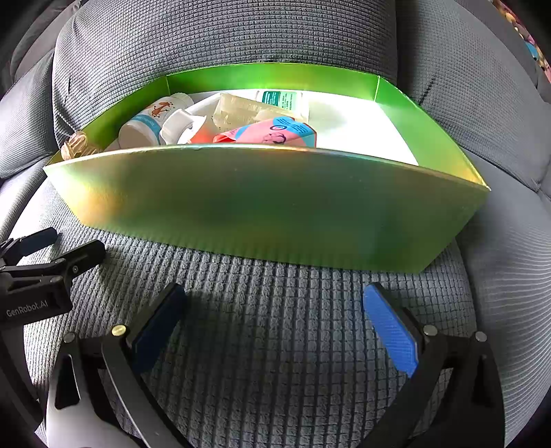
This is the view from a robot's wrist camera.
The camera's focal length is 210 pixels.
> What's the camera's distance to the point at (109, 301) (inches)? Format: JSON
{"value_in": 3.9}
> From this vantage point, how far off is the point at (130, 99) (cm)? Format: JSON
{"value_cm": 15.8}
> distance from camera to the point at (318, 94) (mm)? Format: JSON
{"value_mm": 210}
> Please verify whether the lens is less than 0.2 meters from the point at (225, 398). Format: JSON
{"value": true}
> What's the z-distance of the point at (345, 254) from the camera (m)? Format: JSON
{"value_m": 0.102}
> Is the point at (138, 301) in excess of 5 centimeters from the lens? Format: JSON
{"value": true}
